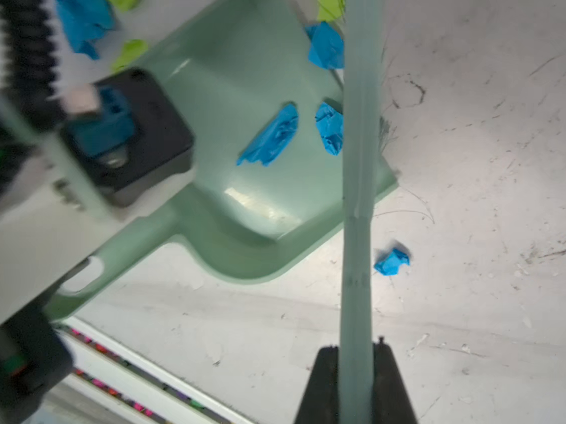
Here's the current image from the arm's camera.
Operator: Tell me the distance between the single blue scrap at pixel column 391, row 261 and the dustpan at pixel column 250, row 97. A rough figure will do.
Robot: 5 inches
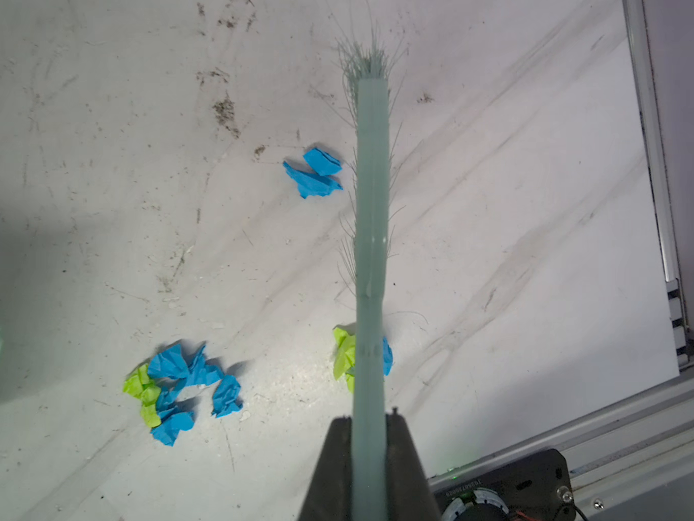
Operator: Tell me the distance between the spot at pixel column 525, row 122 and the spot at pixel column 455, row 236. A rough figure will do.
Robot: 4 inches
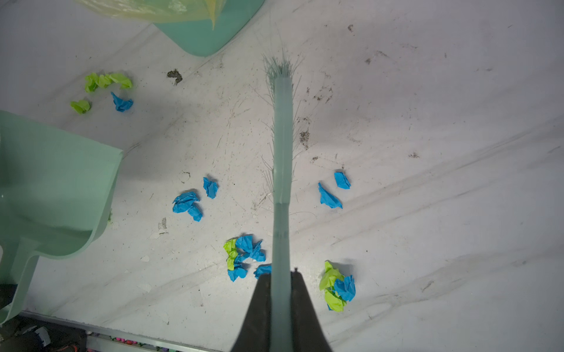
Operator: Tell me the distance between the spot at pixel column 233, row 217 and the spot at pixel column 384, row 67. A rough figure will do.
Robot: 12 inches
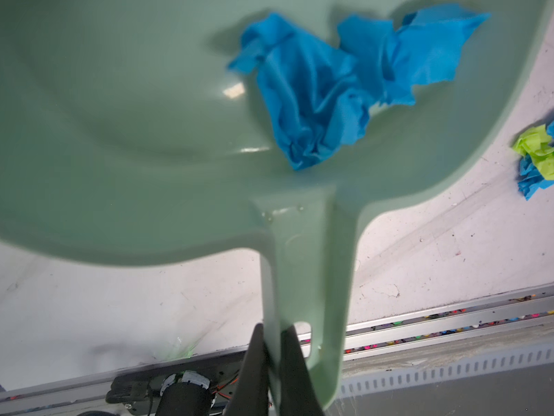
Operator: Tell me the distance between the aluminium rail at pixel column 470, row 316 and the spot at pixel column 326, row 278. A rough figure will do.
Robot: 12 inches
